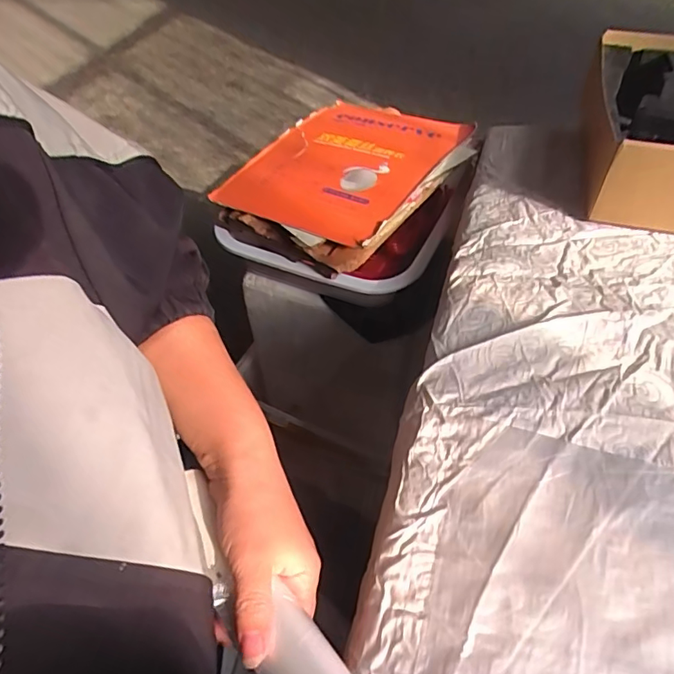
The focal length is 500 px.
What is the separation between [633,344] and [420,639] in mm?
294

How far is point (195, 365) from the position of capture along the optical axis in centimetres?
33.1

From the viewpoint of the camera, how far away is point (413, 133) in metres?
0.714

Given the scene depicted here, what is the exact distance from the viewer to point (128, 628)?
0.202 m

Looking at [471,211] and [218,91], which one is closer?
[471,211]

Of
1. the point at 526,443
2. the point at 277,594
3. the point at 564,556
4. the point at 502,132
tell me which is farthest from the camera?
the point at 502,132

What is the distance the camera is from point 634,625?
293 mm

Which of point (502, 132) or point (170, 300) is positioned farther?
point (502, 132)

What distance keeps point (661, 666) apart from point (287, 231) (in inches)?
19.79

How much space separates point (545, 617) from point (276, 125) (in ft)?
6.158

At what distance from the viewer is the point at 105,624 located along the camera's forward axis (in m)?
0.195

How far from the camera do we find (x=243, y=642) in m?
0.256

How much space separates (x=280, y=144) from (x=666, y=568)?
63.4cm

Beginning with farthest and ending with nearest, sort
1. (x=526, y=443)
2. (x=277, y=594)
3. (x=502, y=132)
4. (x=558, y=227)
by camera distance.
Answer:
(x=502, y=132) > (x=558, y=227) > (x=526, y=443) > (x=277, y=594)

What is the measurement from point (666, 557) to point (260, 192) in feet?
1.792

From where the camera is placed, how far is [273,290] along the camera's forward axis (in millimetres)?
704

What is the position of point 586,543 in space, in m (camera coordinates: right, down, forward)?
(0.160, 0.133, 0.322)

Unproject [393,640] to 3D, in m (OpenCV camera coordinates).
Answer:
(0.033, 0.178, 0.294)

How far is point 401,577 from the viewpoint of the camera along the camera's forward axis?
0.317m

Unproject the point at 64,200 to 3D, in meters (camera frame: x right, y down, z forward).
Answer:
(-0.130, -0.065, 0.239)

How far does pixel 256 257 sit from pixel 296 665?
47.0 centimetres

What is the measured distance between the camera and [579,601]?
0.989ft

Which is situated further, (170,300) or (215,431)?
(170,300)
